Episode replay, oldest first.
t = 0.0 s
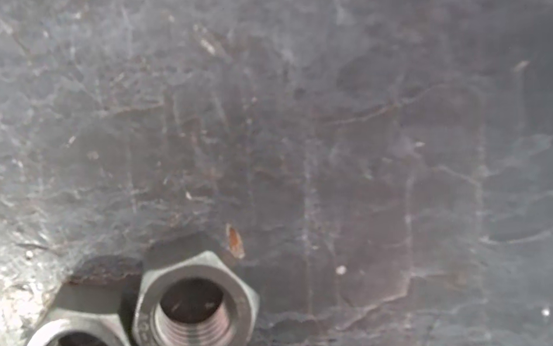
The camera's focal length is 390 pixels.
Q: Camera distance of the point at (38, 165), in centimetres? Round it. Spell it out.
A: Seven centimetres.
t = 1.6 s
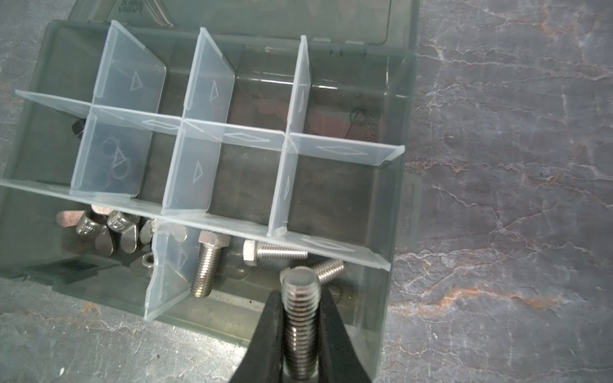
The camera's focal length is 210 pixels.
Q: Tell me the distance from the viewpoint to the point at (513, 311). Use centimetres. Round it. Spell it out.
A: Sixteen centimetres.
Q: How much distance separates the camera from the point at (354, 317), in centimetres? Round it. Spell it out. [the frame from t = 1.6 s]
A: Seventeen centimetres.
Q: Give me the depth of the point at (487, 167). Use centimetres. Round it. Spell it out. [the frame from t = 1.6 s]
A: Seventeen centimetres.
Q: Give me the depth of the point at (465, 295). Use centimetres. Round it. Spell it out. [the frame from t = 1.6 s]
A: Seventeen centimetres.
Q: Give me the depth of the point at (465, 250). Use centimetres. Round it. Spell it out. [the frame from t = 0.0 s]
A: Ten centimetres.
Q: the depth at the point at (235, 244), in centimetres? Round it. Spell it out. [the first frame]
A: Nine centimetres.
